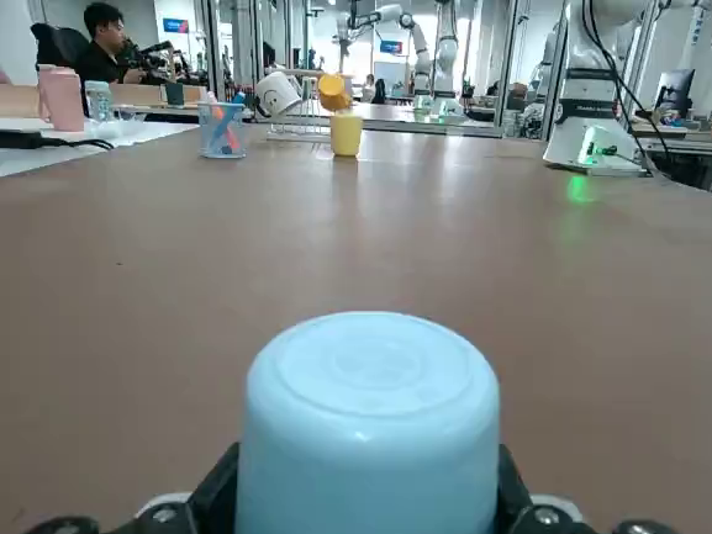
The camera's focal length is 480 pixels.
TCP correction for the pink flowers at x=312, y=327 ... No pink flowers in this image.
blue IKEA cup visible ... Yes.
